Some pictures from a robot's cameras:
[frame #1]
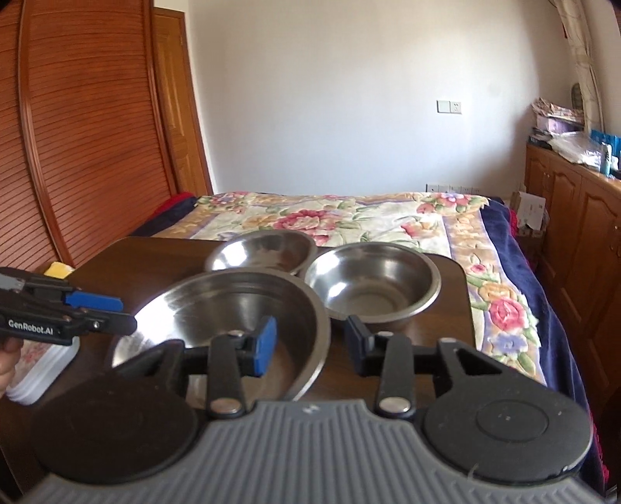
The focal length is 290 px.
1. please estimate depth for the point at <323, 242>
1.008 m
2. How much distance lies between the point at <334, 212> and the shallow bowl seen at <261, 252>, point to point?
0.897 m
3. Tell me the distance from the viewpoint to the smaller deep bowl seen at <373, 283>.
0.304 m
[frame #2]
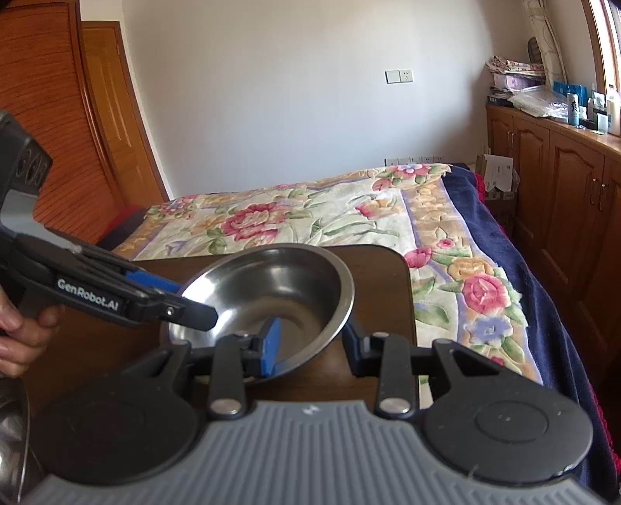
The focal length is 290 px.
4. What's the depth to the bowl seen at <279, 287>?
0.195 m
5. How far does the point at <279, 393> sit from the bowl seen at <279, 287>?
0.071 m
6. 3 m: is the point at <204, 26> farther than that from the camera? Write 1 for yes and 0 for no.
0
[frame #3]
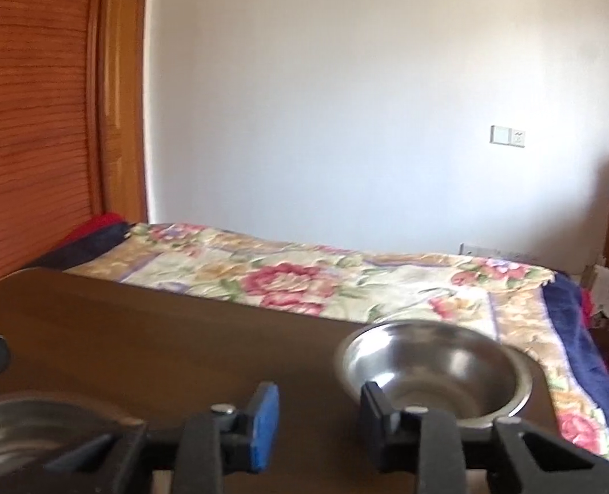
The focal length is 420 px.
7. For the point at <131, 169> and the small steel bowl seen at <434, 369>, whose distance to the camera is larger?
the point at <131, 169>
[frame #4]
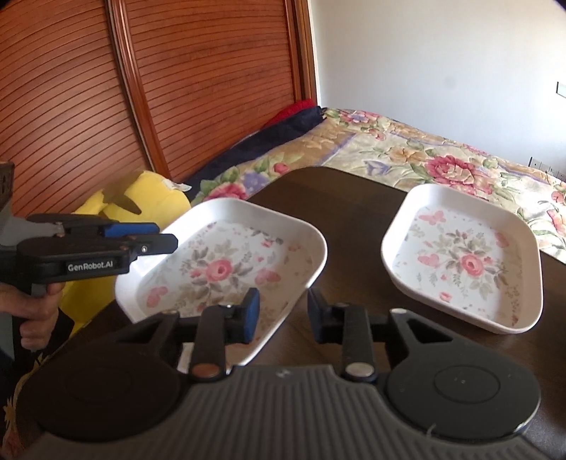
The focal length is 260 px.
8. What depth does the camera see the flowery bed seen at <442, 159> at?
0.840 m
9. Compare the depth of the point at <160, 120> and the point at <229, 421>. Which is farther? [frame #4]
the point at <160, 120>
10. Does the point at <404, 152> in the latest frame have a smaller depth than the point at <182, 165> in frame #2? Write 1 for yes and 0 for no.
1
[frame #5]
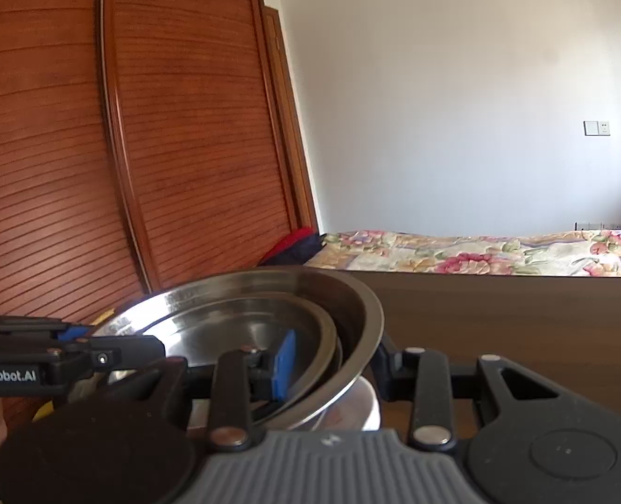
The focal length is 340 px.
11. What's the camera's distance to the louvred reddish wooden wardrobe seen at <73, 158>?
0.731 m
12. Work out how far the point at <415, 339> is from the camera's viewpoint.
0.315 m
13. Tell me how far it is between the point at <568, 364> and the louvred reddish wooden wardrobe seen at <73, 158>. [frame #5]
1.039 m
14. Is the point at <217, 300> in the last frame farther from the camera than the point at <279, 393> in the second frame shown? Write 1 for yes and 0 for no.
1
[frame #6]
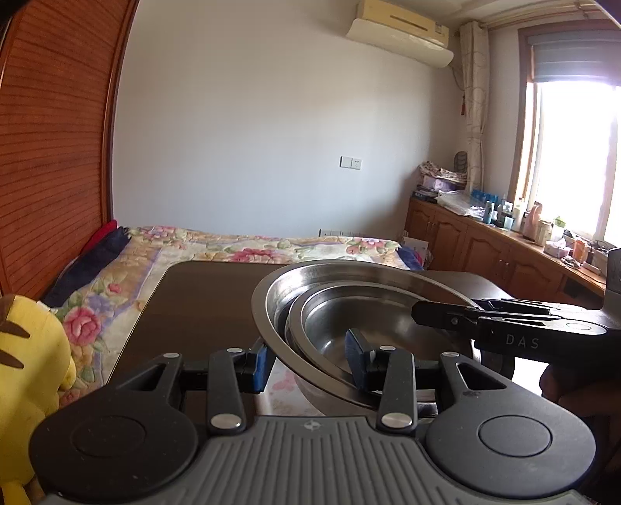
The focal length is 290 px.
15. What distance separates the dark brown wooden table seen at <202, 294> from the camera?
0.396 m
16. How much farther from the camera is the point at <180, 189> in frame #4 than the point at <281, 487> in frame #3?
0.314 m
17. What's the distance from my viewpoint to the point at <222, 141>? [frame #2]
1.944 m
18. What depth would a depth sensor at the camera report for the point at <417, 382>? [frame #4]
0.048 m
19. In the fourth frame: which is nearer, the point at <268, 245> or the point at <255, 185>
the point at <268, 245>
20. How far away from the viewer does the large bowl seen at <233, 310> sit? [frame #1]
0.226 m
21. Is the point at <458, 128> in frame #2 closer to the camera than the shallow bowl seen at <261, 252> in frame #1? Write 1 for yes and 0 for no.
0
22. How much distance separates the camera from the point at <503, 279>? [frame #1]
0.682 m
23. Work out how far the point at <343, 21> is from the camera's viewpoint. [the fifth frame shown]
1.960 m
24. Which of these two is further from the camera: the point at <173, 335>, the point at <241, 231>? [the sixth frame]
the point at <241, 231>
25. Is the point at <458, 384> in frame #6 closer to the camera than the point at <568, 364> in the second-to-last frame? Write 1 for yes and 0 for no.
1
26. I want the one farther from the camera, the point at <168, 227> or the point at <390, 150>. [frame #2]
the point at <390, 150>
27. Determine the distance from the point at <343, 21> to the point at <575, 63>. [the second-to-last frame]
1.509 m
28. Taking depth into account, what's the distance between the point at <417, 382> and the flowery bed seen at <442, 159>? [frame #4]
1.023 m
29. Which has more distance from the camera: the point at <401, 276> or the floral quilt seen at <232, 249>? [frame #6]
the floral quilt seen at <232, 249>
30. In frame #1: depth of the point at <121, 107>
0.943 m
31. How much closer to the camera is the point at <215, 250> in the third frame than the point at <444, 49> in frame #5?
0.310 m
